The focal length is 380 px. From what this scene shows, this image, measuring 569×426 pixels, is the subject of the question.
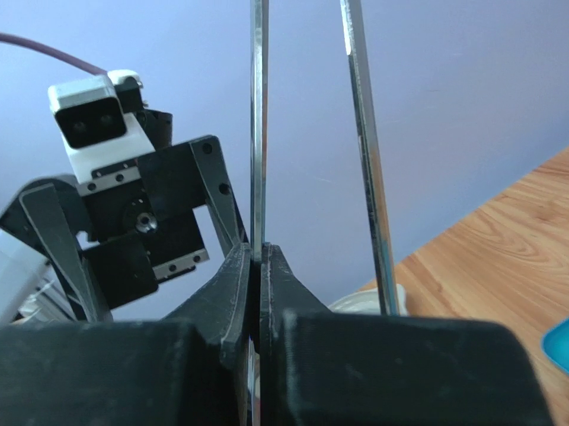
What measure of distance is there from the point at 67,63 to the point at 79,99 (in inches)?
17.46

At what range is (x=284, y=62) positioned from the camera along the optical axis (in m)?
0.60

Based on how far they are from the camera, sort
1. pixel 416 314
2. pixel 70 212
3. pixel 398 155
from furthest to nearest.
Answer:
1. pixel 398 155
2. pixel 416 314
3. pixel 70 212

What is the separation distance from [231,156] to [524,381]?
2.073ft

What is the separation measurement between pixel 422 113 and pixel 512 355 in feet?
2.20

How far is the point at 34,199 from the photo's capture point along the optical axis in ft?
0.76

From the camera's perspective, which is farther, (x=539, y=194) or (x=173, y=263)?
(x=539, y=194)

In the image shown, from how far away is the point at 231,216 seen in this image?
260 mm

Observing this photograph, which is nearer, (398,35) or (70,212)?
(70,212)

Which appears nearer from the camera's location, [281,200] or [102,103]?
[102,103]

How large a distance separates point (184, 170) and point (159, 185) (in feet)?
0.07

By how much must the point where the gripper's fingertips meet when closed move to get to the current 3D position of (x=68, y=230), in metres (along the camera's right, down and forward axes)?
(-0.123, -0.006, 0.080)

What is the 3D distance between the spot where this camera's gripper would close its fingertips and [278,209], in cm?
52.5

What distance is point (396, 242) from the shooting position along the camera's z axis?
0.70 metres

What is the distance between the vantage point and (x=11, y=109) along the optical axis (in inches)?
23.35

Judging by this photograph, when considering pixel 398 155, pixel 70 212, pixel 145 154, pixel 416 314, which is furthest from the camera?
pixel 398 155

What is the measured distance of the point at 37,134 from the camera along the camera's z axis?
609 millimetres

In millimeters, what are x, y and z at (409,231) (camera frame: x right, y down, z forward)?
(222, 33, 700)

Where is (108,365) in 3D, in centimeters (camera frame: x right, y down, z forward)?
(-1.4, 1.3, 3.0)

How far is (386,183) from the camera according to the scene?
2.215 ft

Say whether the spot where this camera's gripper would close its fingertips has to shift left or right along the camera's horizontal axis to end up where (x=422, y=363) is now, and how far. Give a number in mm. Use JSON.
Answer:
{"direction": "right", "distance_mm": 24}

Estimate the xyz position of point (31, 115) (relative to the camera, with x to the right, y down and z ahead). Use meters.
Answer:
(-0.420, -0.162, 0.600)

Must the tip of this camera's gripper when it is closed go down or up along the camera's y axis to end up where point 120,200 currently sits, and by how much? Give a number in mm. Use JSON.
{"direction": "up", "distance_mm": 26}

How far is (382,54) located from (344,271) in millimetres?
375

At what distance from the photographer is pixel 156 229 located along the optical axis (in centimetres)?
27.1

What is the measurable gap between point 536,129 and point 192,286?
0.66 metres

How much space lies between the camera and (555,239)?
0.50 m
